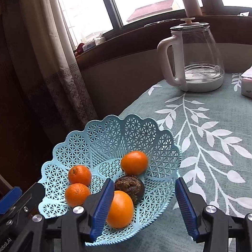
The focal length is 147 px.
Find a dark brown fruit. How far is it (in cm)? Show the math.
Location: (130, 187)
Opposite edges: (119, 177), (142, 197)
Size in the image = √((142 - 119)² + (197 - 177)²) = 30 px
Real size ≈ 4.2 cm
Depth = focal length · real size / size in the image = 147 · 4.2 / 30 = 20.6 cm
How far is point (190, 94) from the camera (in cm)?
37.4
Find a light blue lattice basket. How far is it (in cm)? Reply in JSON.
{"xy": [146, 134], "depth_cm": 24.8}
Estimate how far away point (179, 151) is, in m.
0.175
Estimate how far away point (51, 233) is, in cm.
6.0
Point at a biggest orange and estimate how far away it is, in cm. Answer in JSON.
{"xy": [120, 209], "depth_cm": 14.7}
